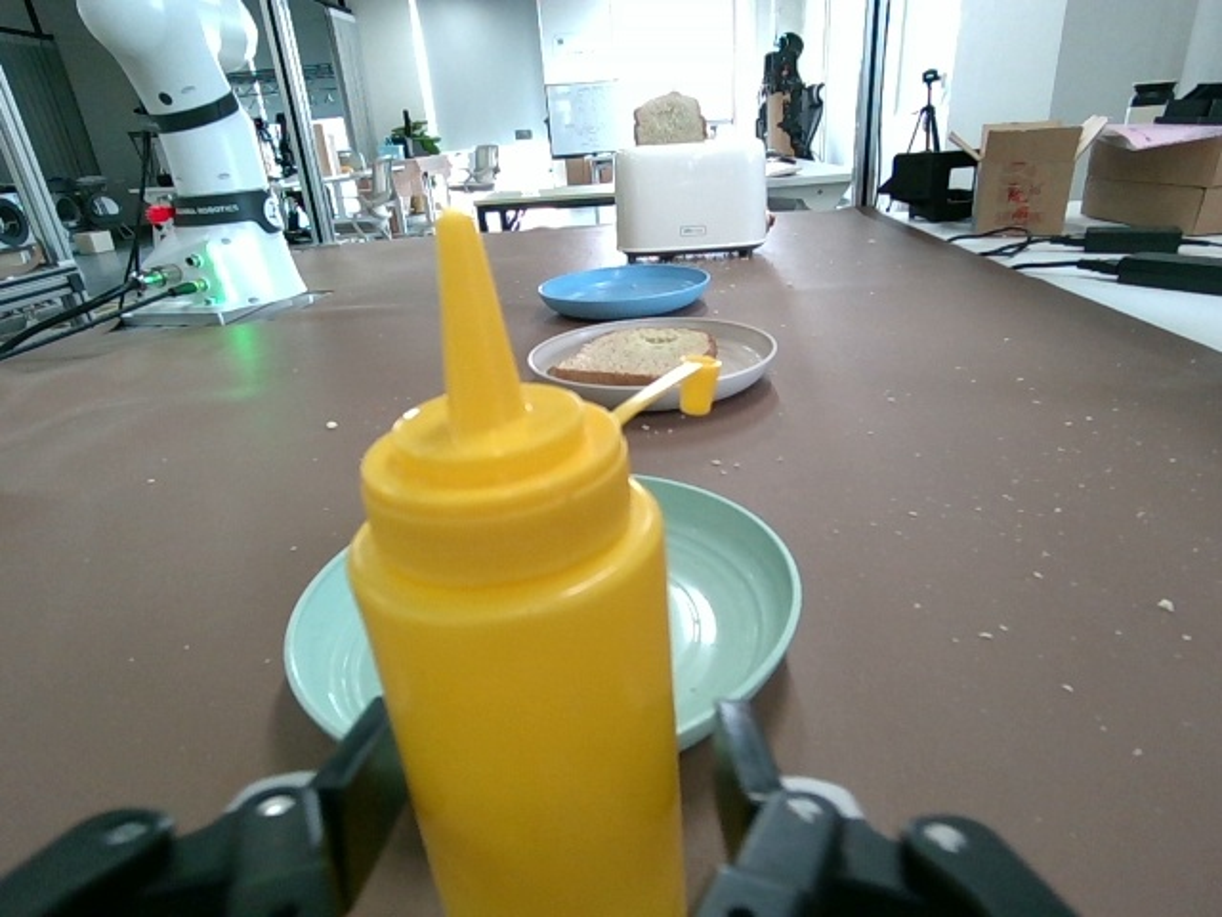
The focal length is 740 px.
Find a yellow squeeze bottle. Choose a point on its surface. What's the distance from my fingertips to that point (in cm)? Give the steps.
Where the fingertips would meet: pixel (567, 731), depth ~ 16.4 cm
Yellow squeeze bottle: pixel (506, 562), depth ~ 9.3 cm
Forward = object depth - fingertip depth = 9.3 - 16.4 = -7.1 cm
Right of the fingertips ~ -0.3 cm
Down from the fingertips ~ -4.7 cm
Distance = sqrt(forward**2 + right**2 + down**2) = sqrt((-7.1)**2 + (-0.3)**2 + (-4.7)**2) = 8.5 cm
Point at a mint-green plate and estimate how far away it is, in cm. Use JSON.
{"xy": [736, 587], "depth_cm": 30.9}
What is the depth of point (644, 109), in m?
1.126
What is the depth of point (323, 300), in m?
1.003
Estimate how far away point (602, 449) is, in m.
0.101
